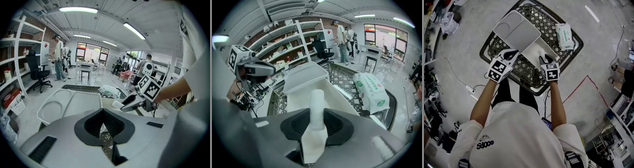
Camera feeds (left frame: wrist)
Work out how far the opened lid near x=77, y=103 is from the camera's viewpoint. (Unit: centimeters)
Close to 20.6 centimeters.
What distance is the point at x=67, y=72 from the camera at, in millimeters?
2536 millimeters or so.
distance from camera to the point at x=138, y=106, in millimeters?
Roughly 169 millimeters from the viewpoint.
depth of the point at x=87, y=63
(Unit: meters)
It's roughly 1.527 meters from the lens.
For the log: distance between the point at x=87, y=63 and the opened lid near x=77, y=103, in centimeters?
Around 159.3 centimeters.
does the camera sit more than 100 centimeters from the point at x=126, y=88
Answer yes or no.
Yes
